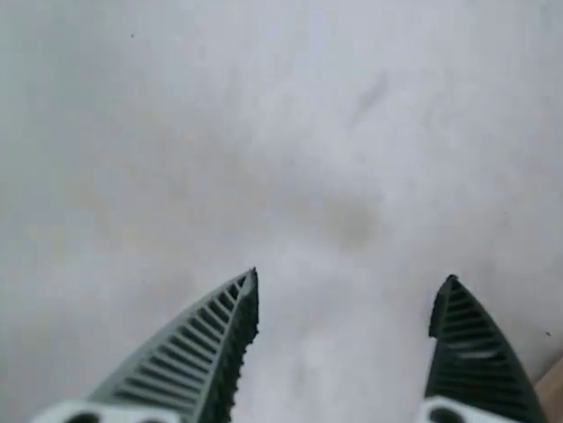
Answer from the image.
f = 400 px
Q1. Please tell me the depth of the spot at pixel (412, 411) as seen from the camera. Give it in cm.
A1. The depth is 15.1 cm.

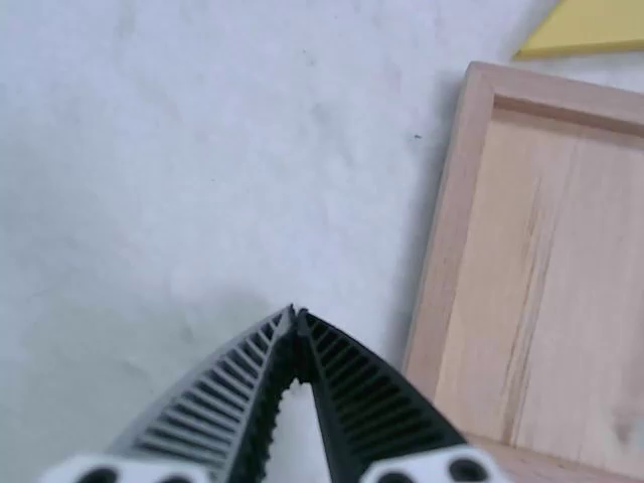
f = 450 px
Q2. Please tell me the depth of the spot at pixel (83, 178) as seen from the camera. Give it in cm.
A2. The depth is 14.7 cm.

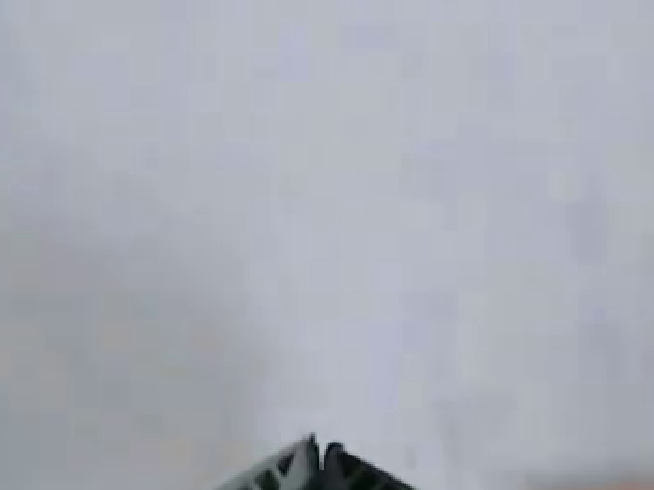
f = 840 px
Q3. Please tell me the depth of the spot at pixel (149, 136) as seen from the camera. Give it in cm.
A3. The depth is 13.6 cm.

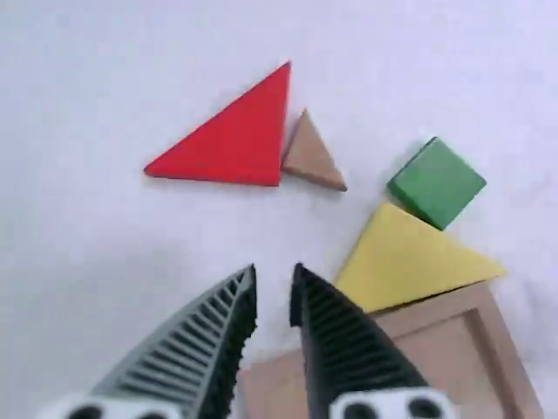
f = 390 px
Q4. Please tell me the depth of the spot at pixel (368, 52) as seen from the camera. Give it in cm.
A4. The depth is 21.6 cm.

